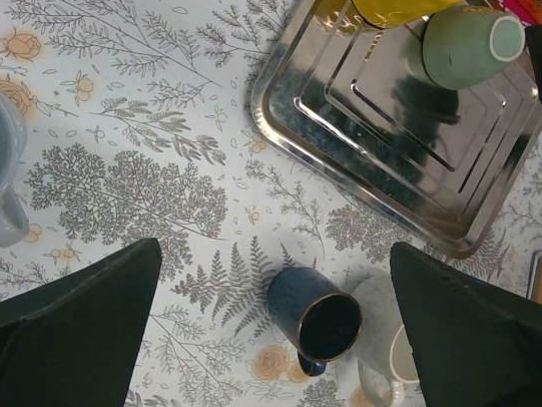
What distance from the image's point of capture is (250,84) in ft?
1.113

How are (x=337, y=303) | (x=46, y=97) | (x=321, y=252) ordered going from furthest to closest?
(x=321, y=252) > (x=337, y=303) > (x=46, y=97)

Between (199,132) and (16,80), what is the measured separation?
134 mm

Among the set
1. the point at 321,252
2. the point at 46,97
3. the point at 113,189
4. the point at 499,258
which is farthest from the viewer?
the point at 499,258

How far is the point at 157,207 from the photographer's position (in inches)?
13.01

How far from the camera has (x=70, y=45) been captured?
0.283 m

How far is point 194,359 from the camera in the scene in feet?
1.224

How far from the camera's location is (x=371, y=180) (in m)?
0.408

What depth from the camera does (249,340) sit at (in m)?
0.393

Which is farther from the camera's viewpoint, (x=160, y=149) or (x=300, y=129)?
(x=300, y=129)

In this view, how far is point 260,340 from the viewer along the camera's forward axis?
1.304 feet

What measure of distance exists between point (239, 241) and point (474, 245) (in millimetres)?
300

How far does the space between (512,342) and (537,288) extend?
59.3cm

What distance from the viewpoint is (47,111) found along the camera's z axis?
286 millimetres

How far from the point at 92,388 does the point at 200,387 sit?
0.314 meters

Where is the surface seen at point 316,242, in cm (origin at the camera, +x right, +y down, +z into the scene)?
(4.6, 3.9, 39.9)

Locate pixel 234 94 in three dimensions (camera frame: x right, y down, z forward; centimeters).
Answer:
(-3.1, -9.3, 33.6)

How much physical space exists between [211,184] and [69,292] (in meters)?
0.255

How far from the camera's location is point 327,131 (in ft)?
1.234

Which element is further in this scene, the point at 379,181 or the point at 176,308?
the point at 379,181

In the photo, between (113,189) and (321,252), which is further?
(321,252)

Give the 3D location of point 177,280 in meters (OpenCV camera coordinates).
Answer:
(-0.082, 0.068, 0.351)

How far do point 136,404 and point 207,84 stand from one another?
293 millimetres
